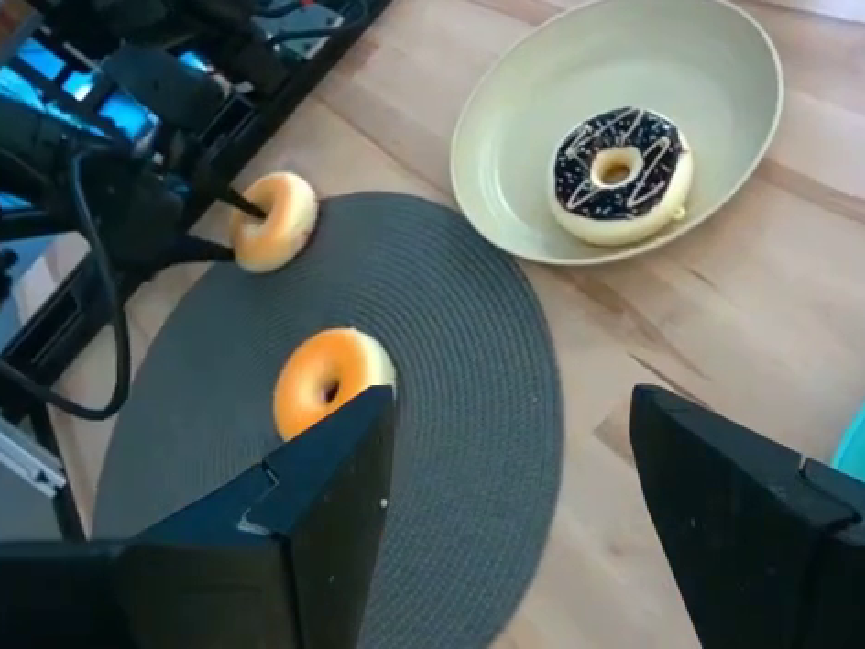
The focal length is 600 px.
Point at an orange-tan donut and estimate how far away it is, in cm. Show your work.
Pixel: (338, 363)
Edge pixels: (273, 403), (379, 345)
Apparent size = sqrt((379 - 273)^2 + (403 - 345)^2) = 121 px
Real size ≈ 7.5 cm
Distance = focal length * real size / apparent size = 600 * 7.5 / 121 = 37.2 cm
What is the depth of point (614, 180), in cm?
32.6
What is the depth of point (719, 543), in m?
0.08
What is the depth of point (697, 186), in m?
0.33
